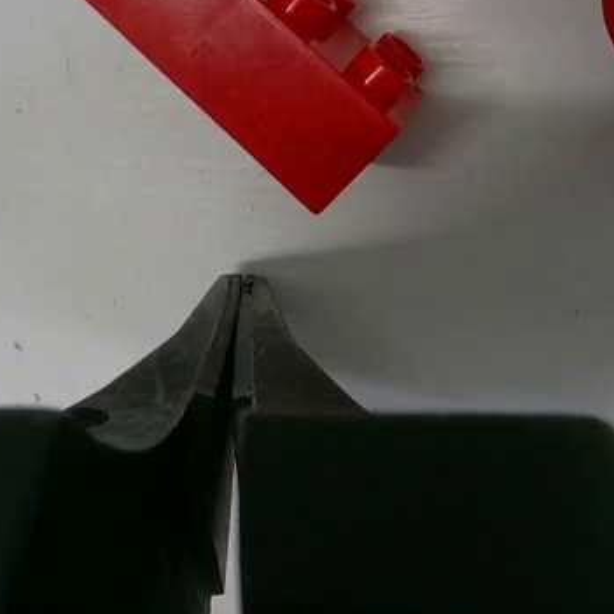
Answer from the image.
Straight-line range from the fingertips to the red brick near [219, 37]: 0.064 m.
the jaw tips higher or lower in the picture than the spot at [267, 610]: Higher.
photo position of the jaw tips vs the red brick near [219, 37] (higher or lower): Lower.
